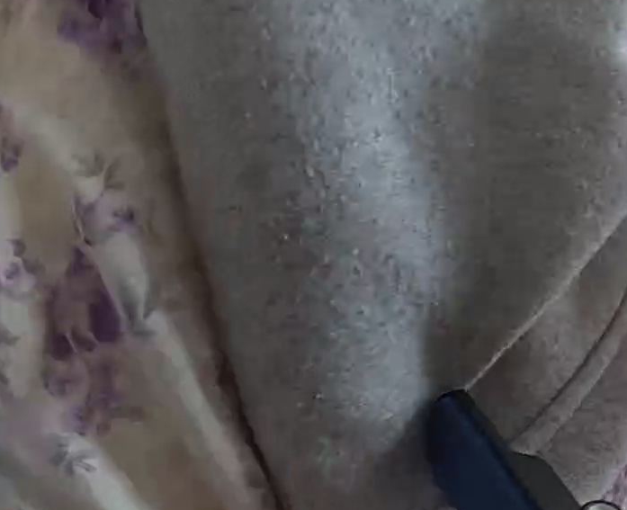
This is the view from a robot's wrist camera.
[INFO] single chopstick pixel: not in the image
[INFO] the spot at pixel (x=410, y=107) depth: 0.11 m
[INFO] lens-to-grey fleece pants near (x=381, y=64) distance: 0.11 m
